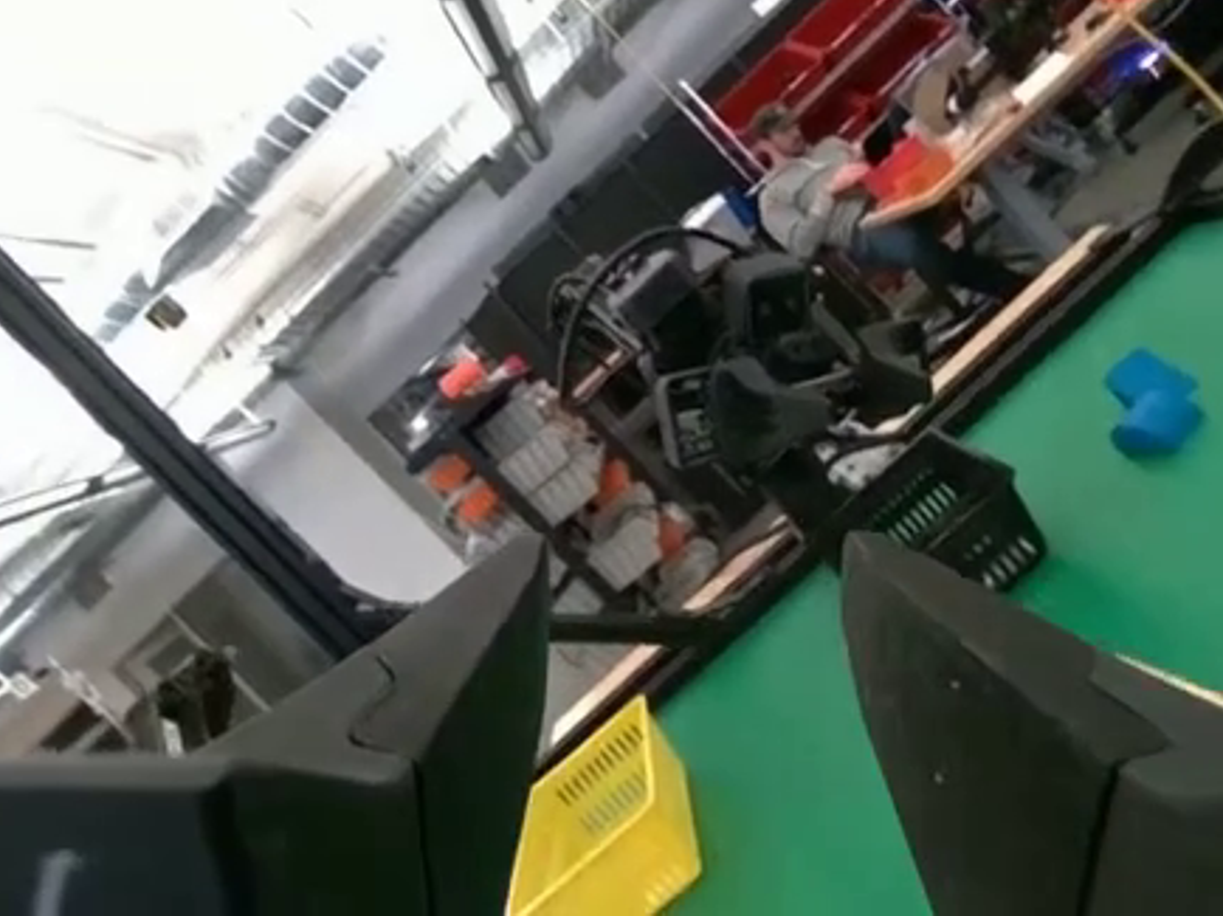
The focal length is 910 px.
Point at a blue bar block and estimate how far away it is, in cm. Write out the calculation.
Location: (1159, 424)
Endpoints: (1128, 453), (1184, 398)
Span in the image = sqrt((1184 - 1128)**2 + (453 - 398)**2) = 78 px
True span ~ 4.0 cm
Depth = focal length * true span / span in the image = 910 * 4.0 / 78 = 46.7 cm
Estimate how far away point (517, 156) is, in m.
4.349
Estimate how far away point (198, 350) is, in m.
4.229
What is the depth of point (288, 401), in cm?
452.3
